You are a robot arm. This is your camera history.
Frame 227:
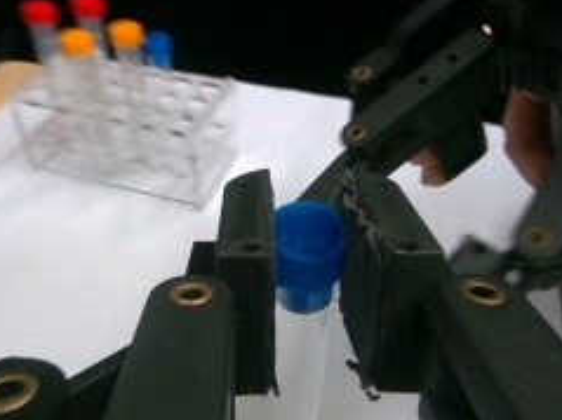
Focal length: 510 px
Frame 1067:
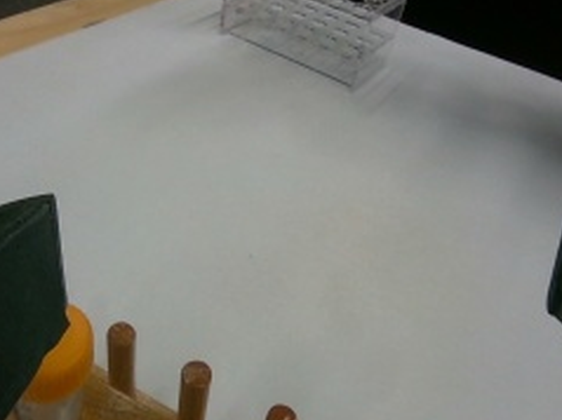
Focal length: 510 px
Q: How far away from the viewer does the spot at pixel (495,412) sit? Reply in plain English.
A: 26.0 cm or so.
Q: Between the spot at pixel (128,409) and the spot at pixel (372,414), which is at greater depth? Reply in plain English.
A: The spot at pixel (372,414) is the farther one.
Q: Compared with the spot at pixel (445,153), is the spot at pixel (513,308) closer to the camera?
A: yes
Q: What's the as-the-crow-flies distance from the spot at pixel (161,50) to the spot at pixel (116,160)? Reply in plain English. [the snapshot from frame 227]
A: It comes to 10.9 cm.
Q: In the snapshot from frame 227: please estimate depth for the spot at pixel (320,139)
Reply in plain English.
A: It's 46.4 cm away.
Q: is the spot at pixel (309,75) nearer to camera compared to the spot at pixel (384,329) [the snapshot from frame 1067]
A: no
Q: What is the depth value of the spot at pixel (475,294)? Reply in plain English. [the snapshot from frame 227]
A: Roughly 7.1 cm from the viewpoint.
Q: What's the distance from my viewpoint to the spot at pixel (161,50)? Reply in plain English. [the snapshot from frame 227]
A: 34.7 cm or so.
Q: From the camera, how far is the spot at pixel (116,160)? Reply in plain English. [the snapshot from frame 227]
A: Around 41.1 cm.
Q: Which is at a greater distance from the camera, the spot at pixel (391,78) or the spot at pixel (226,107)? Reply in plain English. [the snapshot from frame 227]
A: I think the spot at pixel (226,107).
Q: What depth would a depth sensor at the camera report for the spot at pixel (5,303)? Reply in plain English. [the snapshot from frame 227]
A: Maybe 31.8 cm.
